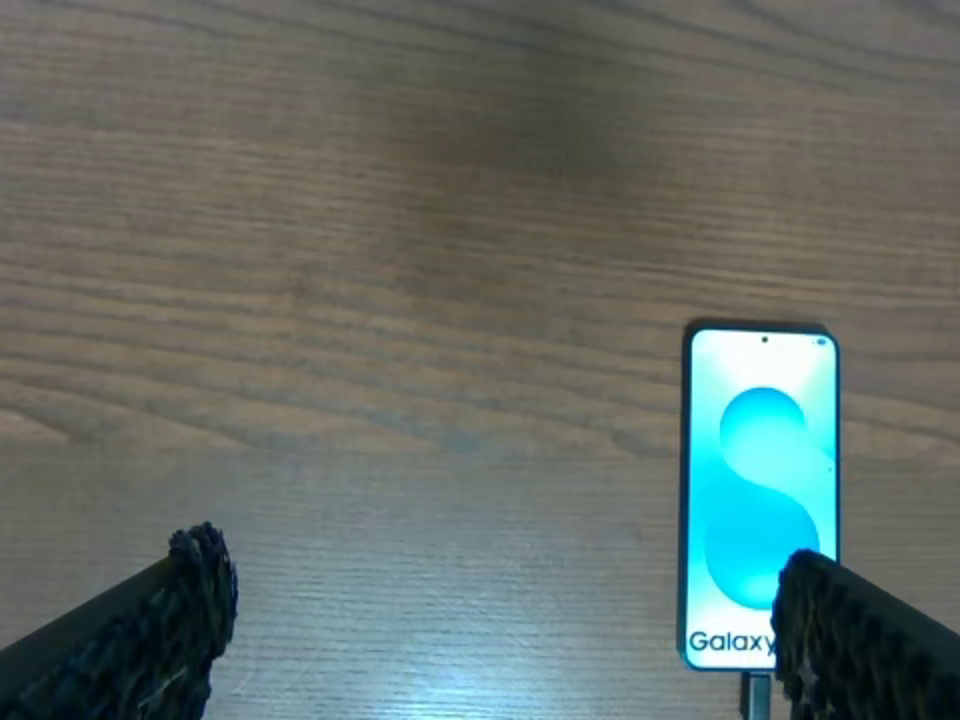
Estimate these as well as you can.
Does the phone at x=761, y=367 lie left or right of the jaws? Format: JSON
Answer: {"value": "right"}
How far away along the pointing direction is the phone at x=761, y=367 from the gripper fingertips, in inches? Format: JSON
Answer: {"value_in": 8.0}
